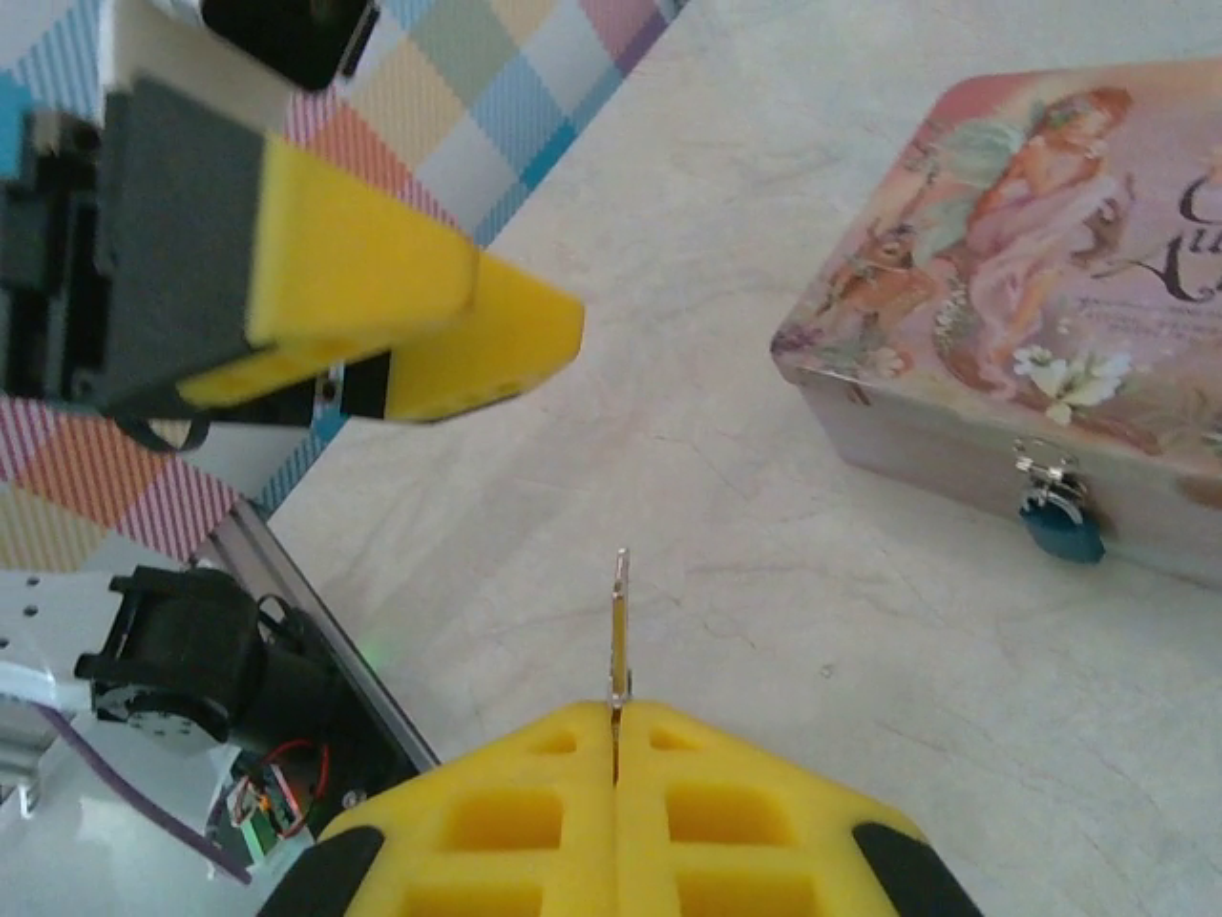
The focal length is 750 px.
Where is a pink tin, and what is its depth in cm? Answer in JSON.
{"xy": [1020, 287], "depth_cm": 28.3}
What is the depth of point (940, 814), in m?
0.281
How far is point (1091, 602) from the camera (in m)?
0.291
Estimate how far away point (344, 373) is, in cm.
21.1
